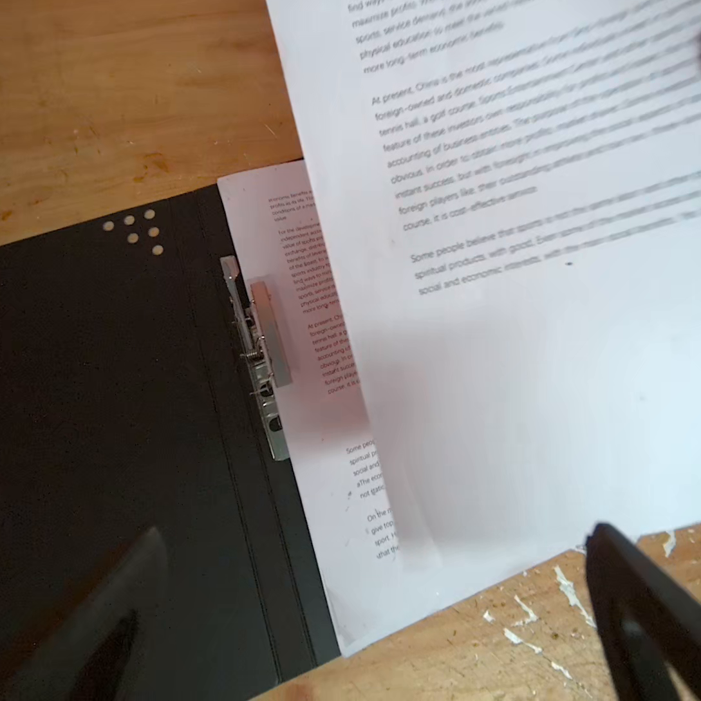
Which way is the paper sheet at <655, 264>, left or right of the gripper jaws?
Relative to the end effector, the paper sheet at <655, 264> falls on the right.
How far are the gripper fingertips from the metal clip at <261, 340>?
The straight-line distance between the gripper tips and the metal clip at <261, 340> is 221 millimeters.
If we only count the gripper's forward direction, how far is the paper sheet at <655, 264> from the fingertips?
Counting only the direction the gripper points, the paper sheet at <655, 264> is ahead of the jaw tips by 80 millimeters.
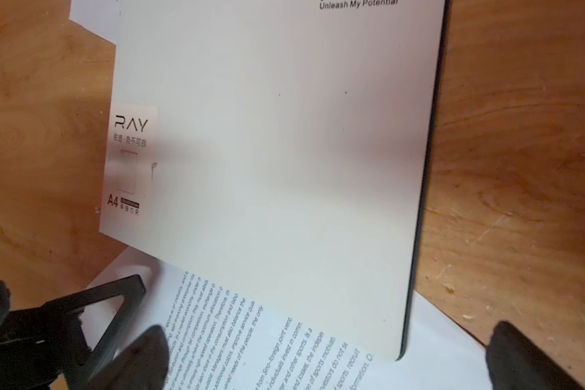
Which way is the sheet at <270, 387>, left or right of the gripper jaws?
Relative to the end effector, the sheet at <270, 387> falls on the left.
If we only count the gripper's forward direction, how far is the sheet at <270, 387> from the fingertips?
Counting only the direction the gripper points, the sheet at <270, 387> is ahead of the jaw tips by 51 millimeters.
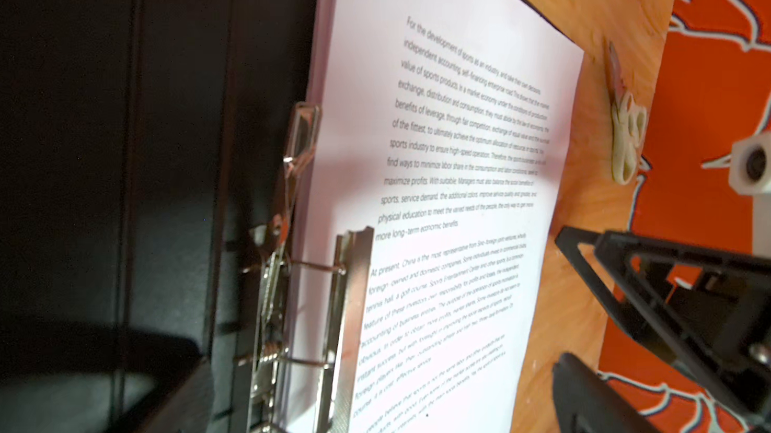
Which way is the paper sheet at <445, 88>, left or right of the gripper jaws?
Relative to the end effector, the paper sheet falls on the right.
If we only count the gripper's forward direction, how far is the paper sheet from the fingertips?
Counting only the direction the gripper points, the paper sheet is ahead of the jaw tips by 87 millimeters.
